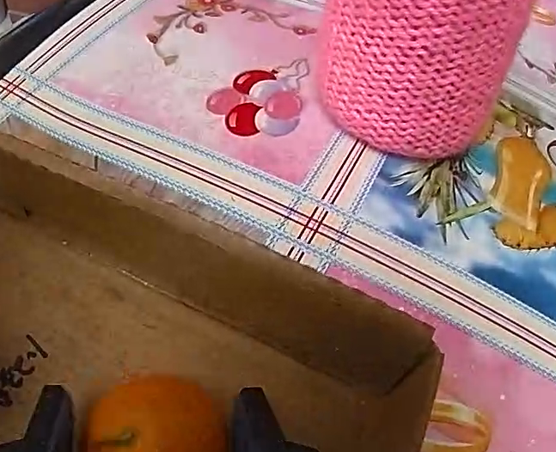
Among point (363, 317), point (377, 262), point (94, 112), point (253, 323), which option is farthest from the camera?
point (94, 112)

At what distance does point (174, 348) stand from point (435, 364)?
73 millimetres

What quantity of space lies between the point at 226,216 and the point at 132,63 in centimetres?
10.2

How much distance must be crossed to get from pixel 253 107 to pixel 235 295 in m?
0.106

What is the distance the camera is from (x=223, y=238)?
0.130 meters

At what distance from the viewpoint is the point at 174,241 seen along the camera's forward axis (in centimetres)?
13.6

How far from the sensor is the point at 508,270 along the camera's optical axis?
0.182m

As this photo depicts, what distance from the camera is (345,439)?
137 mm

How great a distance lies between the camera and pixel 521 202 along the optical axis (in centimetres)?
20.5

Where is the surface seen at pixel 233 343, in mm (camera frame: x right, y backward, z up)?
(-12, -148, -33)

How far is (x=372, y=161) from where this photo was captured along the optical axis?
207mm

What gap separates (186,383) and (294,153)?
0.370 ft

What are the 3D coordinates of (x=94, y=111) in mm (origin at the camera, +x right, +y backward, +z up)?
(-76, -210, 50)

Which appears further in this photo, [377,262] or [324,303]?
[377,262]

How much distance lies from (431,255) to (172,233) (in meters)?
0.095

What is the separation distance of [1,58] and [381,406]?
22.7cm

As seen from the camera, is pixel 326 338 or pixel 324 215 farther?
pixel 324 215

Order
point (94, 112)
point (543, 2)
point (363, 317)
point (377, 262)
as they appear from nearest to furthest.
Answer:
point (363, 317), point (377, 262), point (94, 112), point (543, 2)

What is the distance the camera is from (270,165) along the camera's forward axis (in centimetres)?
20.0

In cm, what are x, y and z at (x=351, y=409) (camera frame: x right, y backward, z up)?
(2.2, -14.2, -5.0)

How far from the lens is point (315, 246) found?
0.586 feet

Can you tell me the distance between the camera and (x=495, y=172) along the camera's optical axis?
0.214 metres

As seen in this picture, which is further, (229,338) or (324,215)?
(324,215)
